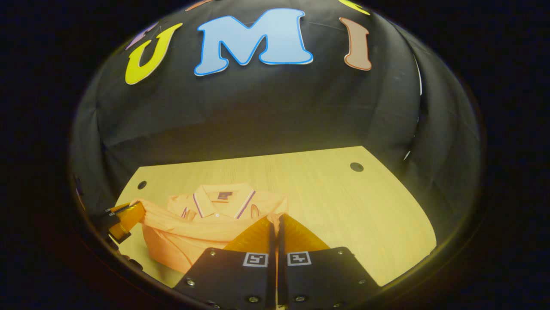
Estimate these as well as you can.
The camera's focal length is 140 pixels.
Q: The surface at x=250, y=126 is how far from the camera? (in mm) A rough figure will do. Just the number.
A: 431
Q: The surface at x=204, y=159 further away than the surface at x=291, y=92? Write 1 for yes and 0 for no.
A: 1
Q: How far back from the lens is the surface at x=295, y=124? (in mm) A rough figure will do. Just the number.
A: 448
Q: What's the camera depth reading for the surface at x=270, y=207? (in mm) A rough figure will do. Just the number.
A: 307
